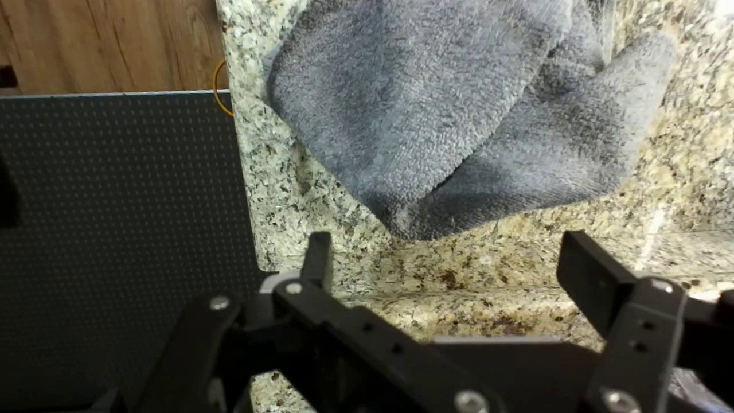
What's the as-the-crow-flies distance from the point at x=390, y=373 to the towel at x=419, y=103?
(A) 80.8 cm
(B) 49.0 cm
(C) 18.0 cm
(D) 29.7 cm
C
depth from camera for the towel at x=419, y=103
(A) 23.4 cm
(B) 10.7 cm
A
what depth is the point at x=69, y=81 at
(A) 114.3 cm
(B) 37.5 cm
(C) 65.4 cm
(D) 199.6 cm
A
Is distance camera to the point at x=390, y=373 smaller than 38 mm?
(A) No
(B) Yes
A
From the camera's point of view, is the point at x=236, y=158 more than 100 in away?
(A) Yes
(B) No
B
